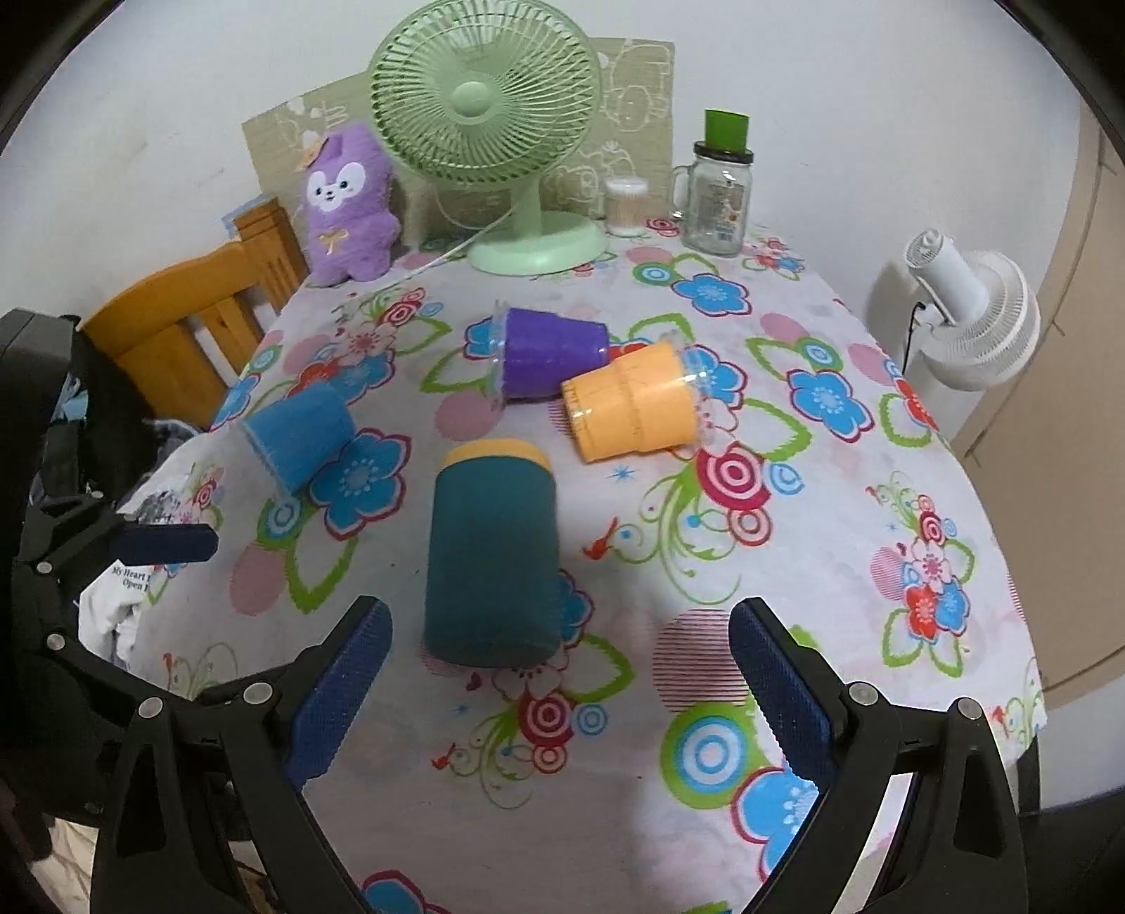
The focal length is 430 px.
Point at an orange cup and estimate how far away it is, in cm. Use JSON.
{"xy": [633, 405], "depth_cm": 24.1}
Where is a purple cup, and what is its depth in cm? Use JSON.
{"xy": [553, 352], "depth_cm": 27.6}
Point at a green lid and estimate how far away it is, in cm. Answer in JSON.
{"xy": [727, 131], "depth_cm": 33.7}
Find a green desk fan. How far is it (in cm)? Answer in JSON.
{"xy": [493, 134], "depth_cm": 28.5}
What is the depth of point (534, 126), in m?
0.282
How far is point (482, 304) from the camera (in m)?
0.414
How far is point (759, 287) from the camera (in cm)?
41.5
